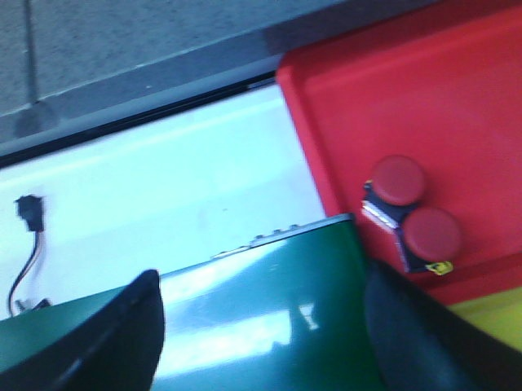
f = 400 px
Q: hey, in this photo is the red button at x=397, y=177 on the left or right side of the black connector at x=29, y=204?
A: Right
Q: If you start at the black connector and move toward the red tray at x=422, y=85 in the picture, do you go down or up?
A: Up
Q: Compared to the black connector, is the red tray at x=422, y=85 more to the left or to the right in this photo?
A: Right
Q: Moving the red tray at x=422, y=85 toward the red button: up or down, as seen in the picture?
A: Down
